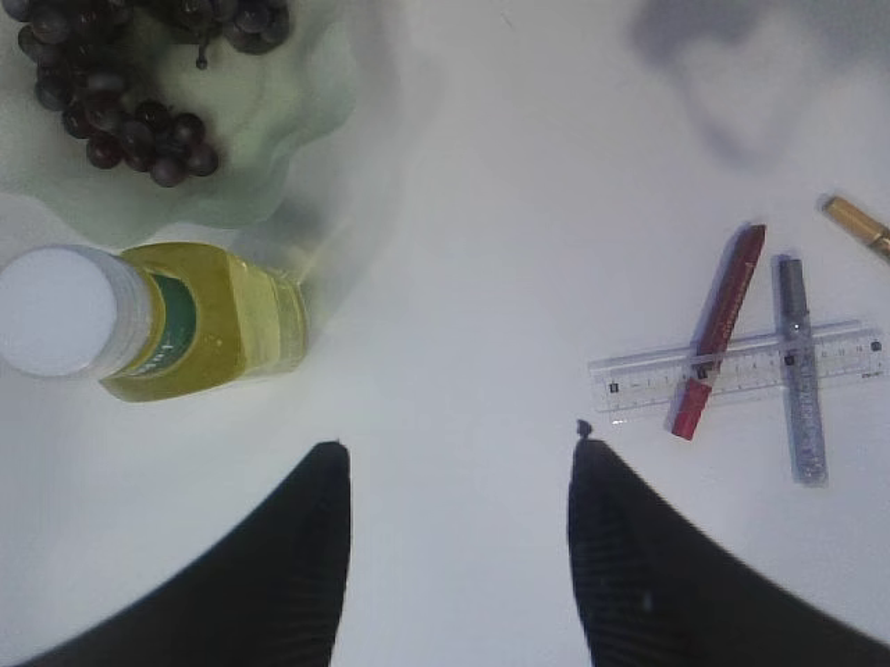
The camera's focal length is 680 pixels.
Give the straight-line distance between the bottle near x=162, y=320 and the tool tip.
The gap is 6 inches.
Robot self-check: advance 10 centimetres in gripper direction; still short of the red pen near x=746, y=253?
yep
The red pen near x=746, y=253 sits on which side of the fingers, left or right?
Confirmed: right.
